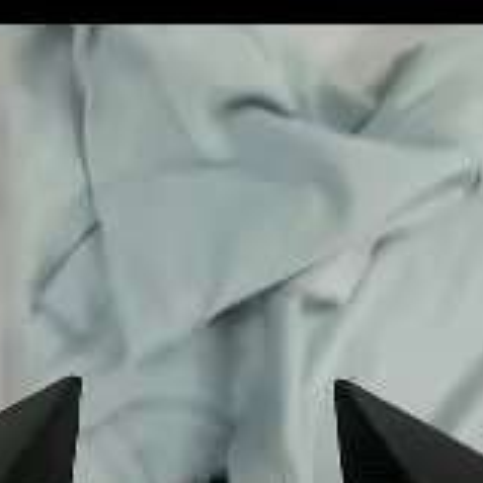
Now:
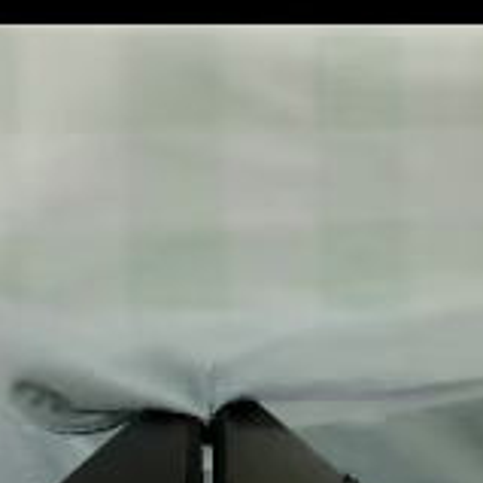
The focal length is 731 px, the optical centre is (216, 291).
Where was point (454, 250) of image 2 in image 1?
out of view
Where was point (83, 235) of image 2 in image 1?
out of view
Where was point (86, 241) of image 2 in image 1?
out of view
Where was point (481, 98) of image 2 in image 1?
out of view
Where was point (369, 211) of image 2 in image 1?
out of view
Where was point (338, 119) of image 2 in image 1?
out of view
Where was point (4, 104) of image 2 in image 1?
out of view
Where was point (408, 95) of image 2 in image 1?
out of view
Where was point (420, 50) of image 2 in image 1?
out of view
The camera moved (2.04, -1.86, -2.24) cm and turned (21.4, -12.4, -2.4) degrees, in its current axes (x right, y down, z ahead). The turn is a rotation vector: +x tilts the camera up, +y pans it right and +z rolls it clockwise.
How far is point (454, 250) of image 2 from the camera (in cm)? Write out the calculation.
Same point in image 1: out of view, so can't triangulate
Depth ≈ 31.2 cm
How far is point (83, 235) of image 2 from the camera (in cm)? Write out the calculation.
Same point in image 1: out of view, so can't triangulate
Depth ≈ 27.8 cm
